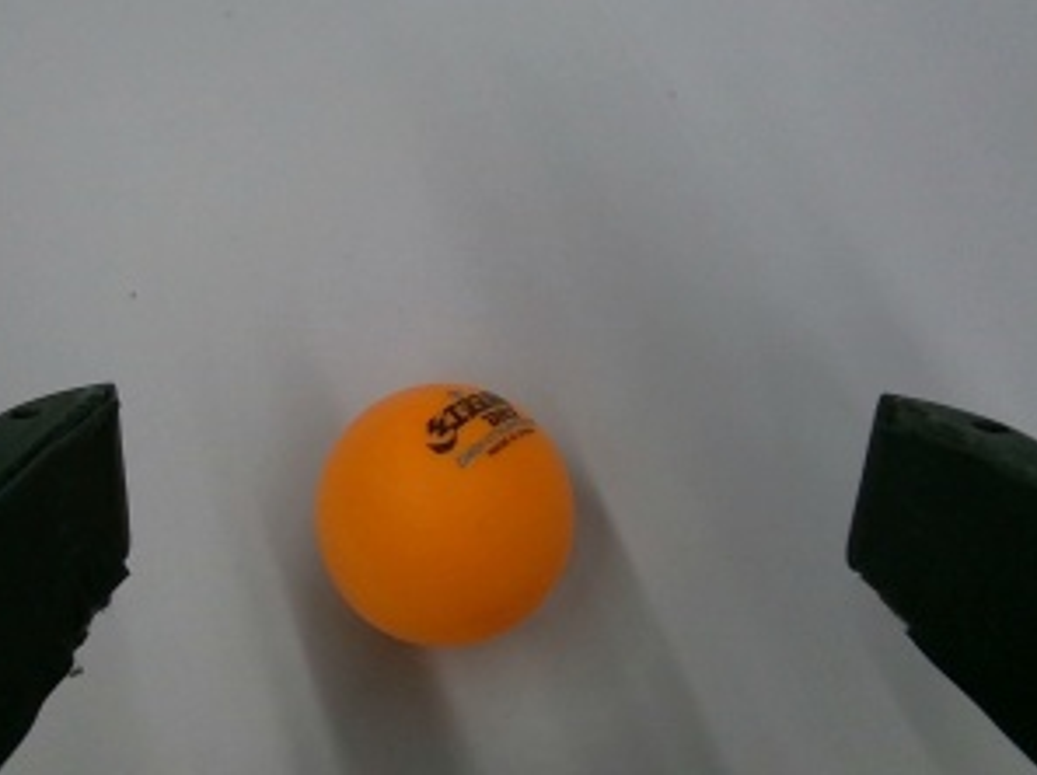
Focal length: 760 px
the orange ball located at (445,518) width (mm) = 37
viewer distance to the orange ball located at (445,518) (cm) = 10.3
